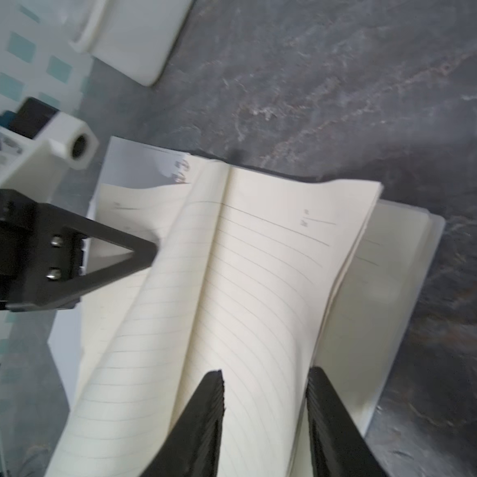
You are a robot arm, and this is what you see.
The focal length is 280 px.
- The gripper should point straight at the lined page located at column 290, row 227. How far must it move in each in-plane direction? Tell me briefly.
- Slide 1.4 cm to the right and 2.1 cm up.
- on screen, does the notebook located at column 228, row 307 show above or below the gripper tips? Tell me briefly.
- In the image, the notebook located at column 228, row 307 is above the gripper tips.
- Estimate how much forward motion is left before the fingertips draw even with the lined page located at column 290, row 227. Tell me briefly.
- 8.4 cm in the pointing direction.
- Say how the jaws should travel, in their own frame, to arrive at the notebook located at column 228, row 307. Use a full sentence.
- Go 2.4 cm to the left, 2.9 cm down and 7.7 cm forward.
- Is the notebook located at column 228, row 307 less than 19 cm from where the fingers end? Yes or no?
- Yes.
